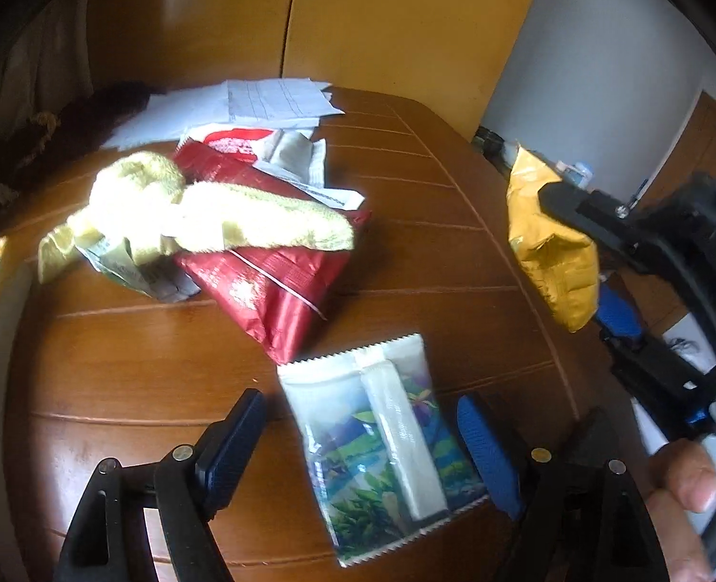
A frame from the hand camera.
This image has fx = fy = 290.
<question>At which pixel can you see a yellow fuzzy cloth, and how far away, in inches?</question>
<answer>x=214, y=214, 4in</answer>
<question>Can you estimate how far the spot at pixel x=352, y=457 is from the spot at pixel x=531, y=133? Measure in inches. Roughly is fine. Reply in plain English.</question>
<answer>The real-world distance between the spot at pixel x=531, y=133 and the spot at pixel x=352, y=457 is approximately 65in.</answer>
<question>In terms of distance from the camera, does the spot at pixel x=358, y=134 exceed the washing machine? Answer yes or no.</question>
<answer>I can't find the washing machine in this picture.</answer>
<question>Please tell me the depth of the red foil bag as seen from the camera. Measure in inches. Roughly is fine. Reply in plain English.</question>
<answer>From the viewpoint of this photo, the red foil bag is 5in away.</answer>
